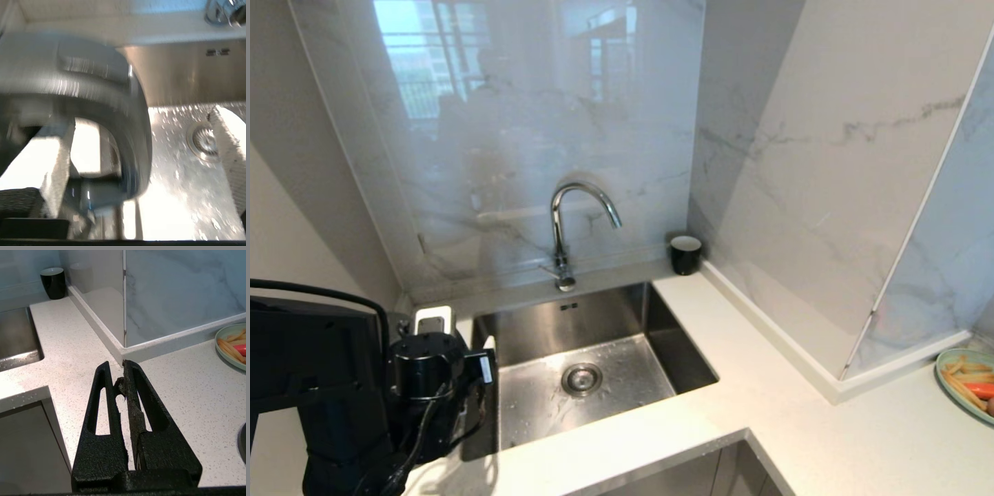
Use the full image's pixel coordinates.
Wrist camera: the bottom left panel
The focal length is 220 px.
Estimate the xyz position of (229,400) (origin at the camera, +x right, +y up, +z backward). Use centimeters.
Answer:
(20.8, -5.4, -45.2)

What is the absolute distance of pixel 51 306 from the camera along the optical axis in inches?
31.62

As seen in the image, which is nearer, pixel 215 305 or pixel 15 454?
pixel 215 305

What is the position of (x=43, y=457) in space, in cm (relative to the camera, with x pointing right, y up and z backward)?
(-25.0, -26.6, -66.7)

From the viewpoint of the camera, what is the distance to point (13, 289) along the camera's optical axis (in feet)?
2.807

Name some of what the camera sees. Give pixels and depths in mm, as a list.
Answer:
- counter (191, 393): 467 mm

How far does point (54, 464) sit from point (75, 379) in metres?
0.378

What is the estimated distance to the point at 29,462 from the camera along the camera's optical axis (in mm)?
653

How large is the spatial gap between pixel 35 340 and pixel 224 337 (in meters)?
0.664

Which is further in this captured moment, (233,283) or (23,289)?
(23,289)

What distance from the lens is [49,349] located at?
1.959 feet

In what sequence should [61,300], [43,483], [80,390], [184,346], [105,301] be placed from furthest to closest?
[61,300] → [43,483] → [184,346] → [105,301] → [80,390]

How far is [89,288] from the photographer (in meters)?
0.635

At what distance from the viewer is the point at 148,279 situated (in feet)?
1.431

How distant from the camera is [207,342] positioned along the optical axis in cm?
60.1

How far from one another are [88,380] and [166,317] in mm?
230

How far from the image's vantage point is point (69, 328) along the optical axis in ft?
2.236

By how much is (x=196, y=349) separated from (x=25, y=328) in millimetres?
666
